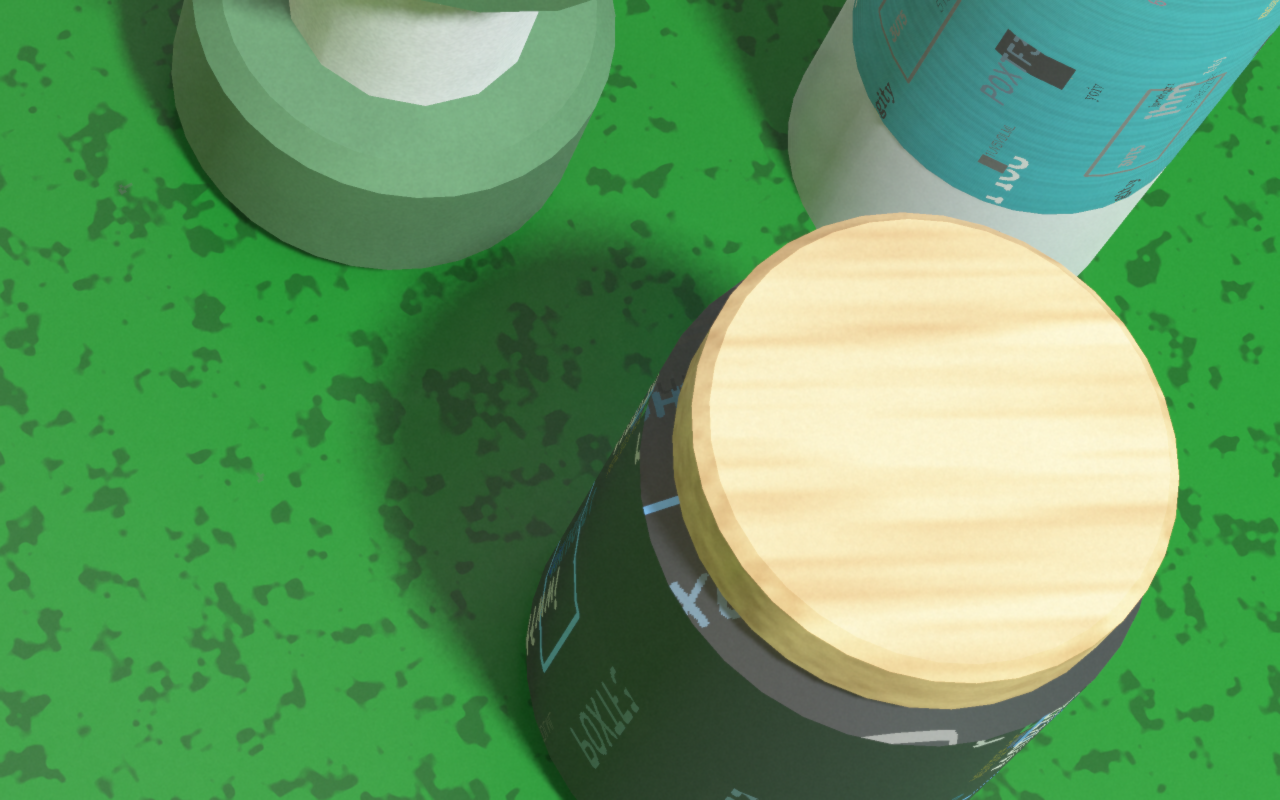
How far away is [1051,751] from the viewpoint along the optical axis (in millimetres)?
619

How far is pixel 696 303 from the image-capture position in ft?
2.088

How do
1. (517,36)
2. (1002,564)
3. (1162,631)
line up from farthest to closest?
(1162,631)
(517,36)
(1002,564)

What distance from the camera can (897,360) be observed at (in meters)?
0.521

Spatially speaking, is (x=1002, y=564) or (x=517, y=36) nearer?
(x=1002, y=564)

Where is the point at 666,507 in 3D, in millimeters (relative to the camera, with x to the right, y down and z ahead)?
(4, 15, 524)

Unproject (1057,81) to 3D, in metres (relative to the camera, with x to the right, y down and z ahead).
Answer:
(0.064, -0.049, 0.574)

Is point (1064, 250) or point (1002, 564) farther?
point (1064, 250)

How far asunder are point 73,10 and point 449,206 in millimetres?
79

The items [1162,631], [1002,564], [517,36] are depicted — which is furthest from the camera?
[1162,631]

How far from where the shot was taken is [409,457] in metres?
0.613

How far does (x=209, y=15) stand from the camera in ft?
1.965

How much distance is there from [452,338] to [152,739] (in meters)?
0.087

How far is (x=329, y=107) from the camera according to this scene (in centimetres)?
59.5

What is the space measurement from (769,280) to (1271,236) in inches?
6.89

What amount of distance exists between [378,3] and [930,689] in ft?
0.470

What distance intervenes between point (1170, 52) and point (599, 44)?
9.9 cm

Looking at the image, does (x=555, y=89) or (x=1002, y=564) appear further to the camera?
(x=555, y=89)

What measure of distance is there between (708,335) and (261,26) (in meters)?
0.117

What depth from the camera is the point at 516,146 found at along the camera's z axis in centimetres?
60.1

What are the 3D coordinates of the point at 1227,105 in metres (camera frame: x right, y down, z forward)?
(0.106, -0.053, 0.678)

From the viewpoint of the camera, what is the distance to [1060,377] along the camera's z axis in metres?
0.526

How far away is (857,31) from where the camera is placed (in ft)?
2.015
